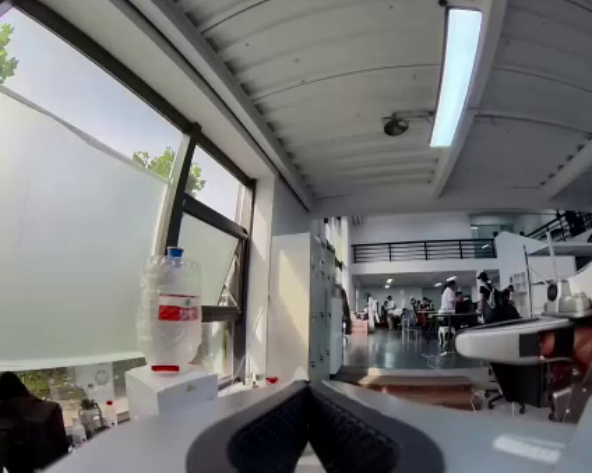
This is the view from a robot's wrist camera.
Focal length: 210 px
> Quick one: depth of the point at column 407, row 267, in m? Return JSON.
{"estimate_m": 4.681}
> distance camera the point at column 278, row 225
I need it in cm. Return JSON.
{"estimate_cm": 232.4}
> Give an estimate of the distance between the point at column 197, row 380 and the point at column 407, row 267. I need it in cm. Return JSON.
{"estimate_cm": 507.4}
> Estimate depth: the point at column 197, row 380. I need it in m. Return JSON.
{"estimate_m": 0.651}
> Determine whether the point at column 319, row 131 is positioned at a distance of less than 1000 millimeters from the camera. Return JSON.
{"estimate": false}
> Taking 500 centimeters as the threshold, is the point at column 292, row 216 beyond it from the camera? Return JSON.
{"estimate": false}
